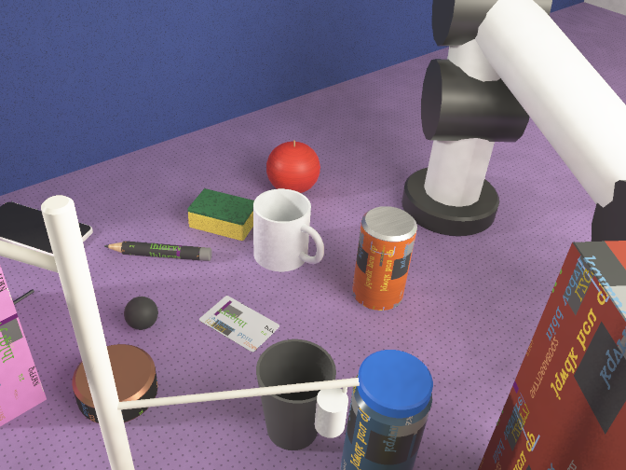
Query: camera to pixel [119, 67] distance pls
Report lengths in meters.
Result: About 0.95 meters.
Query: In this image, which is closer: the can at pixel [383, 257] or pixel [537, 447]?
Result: Pixel [537, 447].
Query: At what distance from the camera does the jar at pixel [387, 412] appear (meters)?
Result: About 0.50 meters.
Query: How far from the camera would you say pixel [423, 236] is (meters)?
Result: About 0.91 meters.
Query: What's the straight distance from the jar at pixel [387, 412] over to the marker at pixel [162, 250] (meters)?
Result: About 0.44 meters.
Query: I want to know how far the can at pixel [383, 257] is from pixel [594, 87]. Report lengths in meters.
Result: About 0.30 meters.
